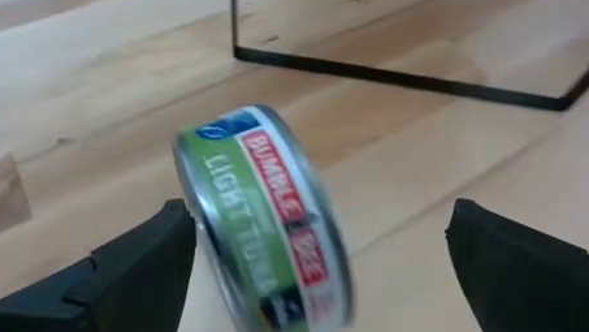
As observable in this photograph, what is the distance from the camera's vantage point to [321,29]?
0.887 ft

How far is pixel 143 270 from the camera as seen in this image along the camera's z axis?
7.4cm

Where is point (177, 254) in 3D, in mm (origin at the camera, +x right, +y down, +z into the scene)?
(-25, 19, 90)

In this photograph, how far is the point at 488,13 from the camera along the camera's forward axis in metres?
0.296

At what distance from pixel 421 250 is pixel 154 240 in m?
0.150

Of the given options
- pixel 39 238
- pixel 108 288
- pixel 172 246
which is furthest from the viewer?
pixel 39 238

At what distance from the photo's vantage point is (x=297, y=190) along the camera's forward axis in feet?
0.373

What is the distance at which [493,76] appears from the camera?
0.265 meters

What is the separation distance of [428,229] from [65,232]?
0.168m

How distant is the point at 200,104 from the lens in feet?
0.751

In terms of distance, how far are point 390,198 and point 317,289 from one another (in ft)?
0.362

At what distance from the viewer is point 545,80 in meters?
0.268

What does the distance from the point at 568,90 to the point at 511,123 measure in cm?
5.0

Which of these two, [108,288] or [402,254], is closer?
[108,288]

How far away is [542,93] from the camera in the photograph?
10.32 inches

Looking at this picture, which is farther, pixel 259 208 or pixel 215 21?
pixel 215 21

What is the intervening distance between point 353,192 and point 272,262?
11.0cm

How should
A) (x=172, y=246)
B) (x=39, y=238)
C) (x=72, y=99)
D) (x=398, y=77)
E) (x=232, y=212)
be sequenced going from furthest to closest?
(x=398, y=77) > (x=72, y=99) > (x=39, y=238) > (x=232, y=212) > (x=172, y=246)

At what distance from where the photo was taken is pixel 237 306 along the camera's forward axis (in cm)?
11.2

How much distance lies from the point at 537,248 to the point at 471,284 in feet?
0.074

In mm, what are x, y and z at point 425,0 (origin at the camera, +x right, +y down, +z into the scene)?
(93, -117, 297)

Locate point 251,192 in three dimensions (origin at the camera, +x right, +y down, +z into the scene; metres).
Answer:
(-0.011, 0.007, 0.112)
